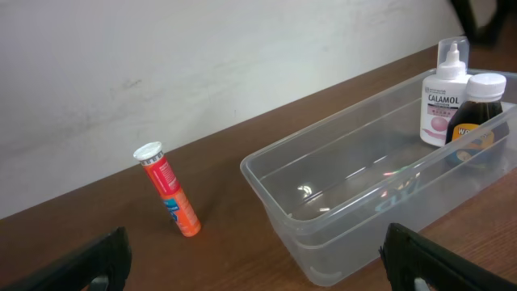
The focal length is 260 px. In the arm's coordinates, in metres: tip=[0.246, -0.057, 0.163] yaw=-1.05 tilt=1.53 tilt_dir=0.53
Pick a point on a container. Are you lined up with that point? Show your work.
Container: at (350, 177)
Going straight down, the gripper lands: below the picture
Error right in the picture ≈ 0.089 m
Error up in the picture ≈ 0.235 m
Picture right, in the arm's axes = (cos(yaw), sin(yaw)) = (cos(-1.05), sin(-1.05)) = (0.498, -0.867)
Picture up, in the arm's axes = (-sin(yaw), cos(yaw)) = (0.867, 0.498)
Move = error right × picture right + error up × picture up = 0.089 × (0.498, -0.867) + 0.235 × (0.867, 0.498) = (0.248, 0.040) m
Target = tip + move = (0.246, -0.057) + (0.248, 0.040) = (0.494, -0.017) m
Distance to move = √(0.248² + 0.040²) = 0.251 m
Lined up (within 0.02 m)? 0.251 ≥ 0.02, so no
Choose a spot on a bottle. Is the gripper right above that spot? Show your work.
Bottle: at (444, 85)
Going straight down, the gripper lands: below the picture
Error right in the picture ≈ 0.218 m
Error up in the picture ≈ 0.250 m
Picture right, in the arm's axes = (cos(yaw), sin(yaw)) = (cos(-1.05), sin(-1.05)) = (0.498, -0.867)
Picture up, in the arm's axes = (-sin(yaw), cos(yaw)) = (0.867, 0.498)
Move = error right × picture right + error up × picture up = 0.218 × (0.498, -0.867) + 0.250 × (0.867, 0.498) = (0.325, -0.065) m
Target = tip + move = (0.246, -0.057) + (0.325, -0.065) = (0.571, -0.122) m
Distance to move = √(0.325² + (-0.065)²) = 0.331 m
Lined up (within 0.02 m)? 0.331 ≥ 0.02, so no
